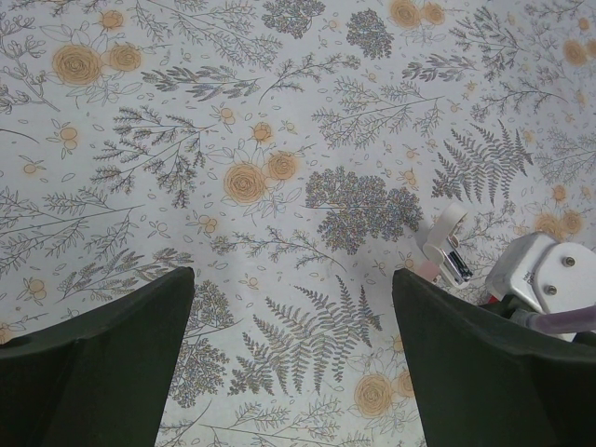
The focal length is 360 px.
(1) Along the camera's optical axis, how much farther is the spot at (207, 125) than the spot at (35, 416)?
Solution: About 0.282 metres.
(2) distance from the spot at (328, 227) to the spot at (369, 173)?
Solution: About 0.076 metres.
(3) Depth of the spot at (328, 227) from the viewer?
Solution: About 0.360 metres.
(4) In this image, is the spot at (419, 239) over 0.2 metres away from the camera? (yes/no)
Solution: Yes.
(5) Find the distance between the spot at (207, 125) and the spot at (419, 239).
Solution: About 0.245 metres.
